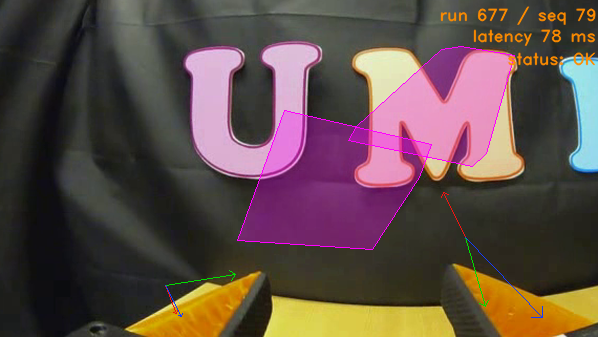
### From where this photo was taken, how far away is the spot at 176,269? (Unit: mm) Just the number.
740

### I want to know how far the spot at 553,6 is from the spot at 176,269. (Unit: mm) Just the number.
1129

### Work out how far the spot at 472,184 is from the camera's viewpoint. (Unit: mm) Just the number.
593

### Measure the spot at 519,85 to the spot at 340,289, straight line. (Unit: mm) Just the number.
618

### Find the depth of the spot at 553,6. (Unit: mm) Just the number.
516

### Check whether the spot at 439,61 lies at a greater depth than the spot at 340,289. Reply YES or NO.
NO

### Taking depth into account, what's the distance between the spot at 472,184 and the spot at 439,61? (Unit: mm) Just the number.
286

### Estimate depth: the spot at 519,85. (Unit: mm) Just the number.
552

